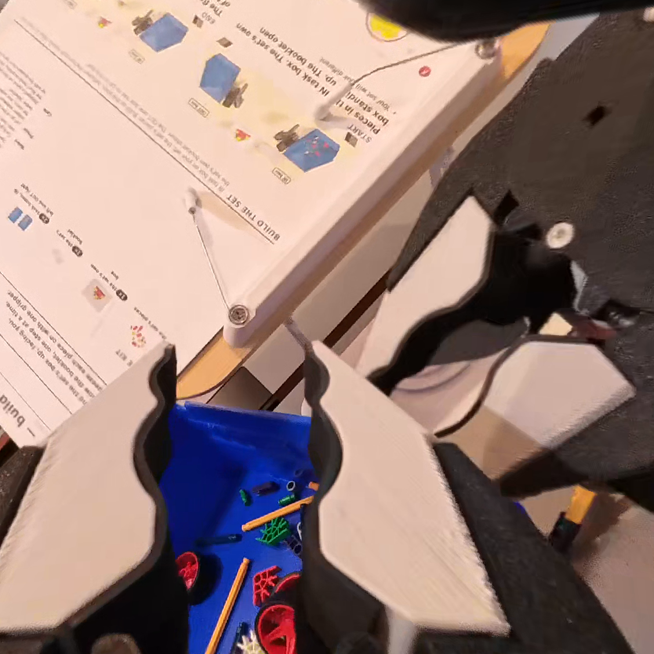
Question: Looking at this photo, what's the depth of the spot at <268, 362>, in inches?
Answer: Approximately 21.4 inches.

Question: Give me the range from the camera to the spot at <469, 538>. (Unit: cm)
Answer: Approximately 7.4 centimeters.

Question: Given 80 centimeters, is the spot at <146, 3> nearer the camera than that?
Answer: Yep.

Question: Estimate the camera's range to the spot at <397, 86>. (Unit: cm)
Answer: Approximately 30.7 centimeters.

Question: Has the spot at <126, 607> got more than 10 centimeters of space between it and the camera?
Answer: Nope.

